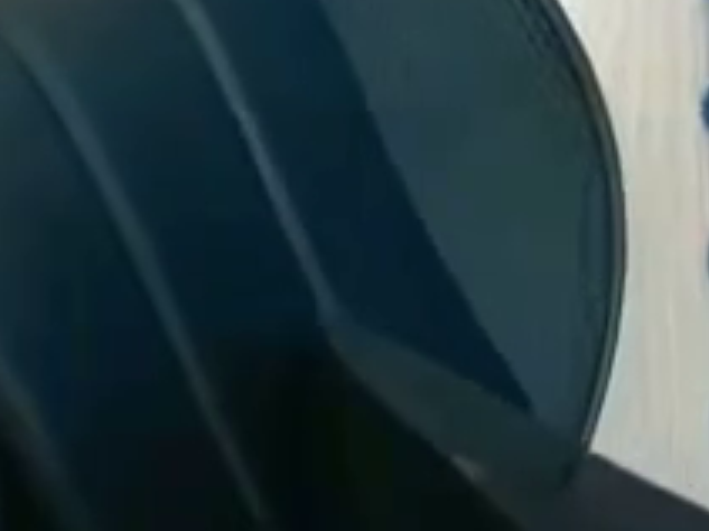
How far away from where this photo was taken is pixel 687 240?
0.749ft

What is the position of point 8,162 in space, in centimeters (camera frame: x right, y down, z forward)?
(-2.9, -0.9, 8.9)

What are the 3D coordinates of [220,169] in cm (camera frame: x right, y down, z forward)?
(-1.3, -0.9, 10.4)

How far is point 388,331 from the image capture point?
0.385 ft

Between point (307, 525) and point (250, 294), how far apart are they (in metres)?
0.022

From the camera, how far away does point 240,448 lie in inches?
3.95

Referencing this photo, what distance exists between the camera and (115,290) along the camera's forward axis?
9.3 cm

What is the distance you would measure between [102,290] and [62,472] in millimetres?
16

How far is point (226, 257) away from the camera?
0.103 meters

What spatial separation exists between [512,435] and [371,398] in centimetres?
1.2

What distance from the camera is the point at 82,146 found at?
9.4cm

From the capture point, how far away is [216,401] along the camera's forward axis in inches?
3.91

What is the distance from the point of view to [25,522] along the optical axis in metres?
0.084

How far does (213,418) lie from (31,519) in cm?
1.9

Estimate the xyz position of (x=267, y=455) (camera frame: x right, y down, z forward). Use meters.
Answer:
(-0.008, 0.017, 0.102)

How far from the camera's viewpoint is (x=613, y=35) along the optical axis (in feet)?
0.756
